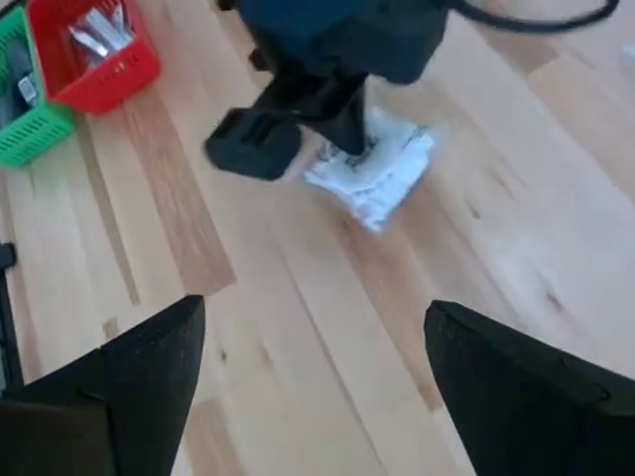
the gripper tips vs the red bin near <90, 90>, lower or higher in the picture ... lower
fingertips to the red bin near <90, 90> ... left by 19 cm, then up by 5 cm, then forward by 35 cm
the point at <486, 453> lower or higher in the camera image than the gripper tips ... lower
